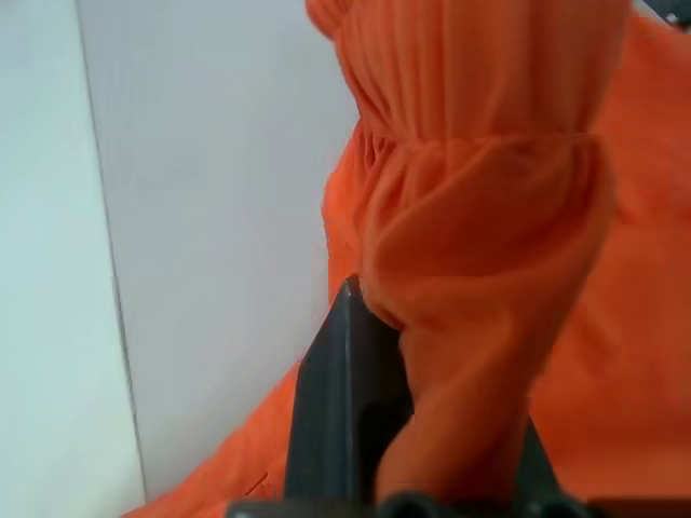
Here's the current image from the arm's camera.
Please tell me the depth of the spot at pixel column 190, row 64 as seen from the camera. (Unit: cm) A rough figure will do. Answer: 35 cm.
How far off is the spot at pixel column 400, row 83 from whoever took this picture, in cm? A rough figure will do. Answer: 7 cm.
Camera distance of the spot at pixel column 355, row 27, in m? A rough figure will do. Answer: 0.07 m.
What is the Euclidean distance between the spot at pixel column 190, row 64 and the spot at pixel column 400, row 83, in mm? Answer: 335 mm.
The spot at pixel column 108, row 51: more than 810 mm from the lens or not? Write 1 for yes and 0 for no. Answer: 0
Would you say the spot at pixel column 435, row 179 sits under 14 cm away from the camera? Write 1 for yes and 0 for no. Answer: 1
